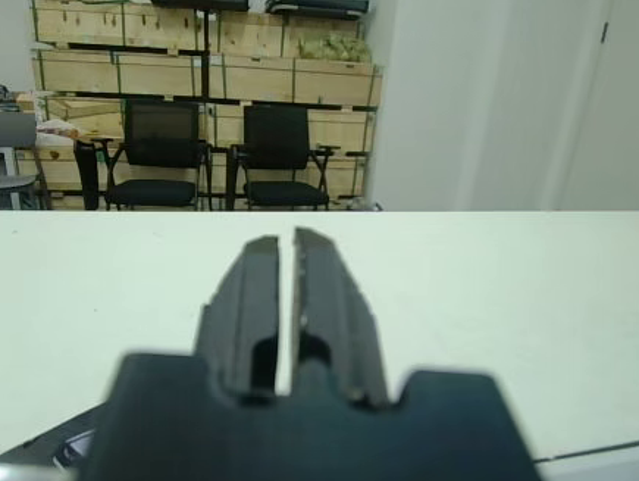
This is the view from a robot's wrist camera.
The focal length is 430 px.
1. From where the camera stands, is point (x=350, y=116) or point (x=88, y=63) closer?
Point (x=88, y=63).
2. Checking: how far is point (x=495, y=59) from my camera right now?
2.72 metres.
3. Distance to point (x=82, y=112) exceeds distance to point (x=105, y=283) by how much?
2.12 metres.
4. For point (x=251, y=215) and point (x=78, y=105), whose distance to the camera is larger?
Point (x=78, y=105).
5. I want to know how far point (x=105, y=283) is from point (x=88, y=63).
2.56 metres.
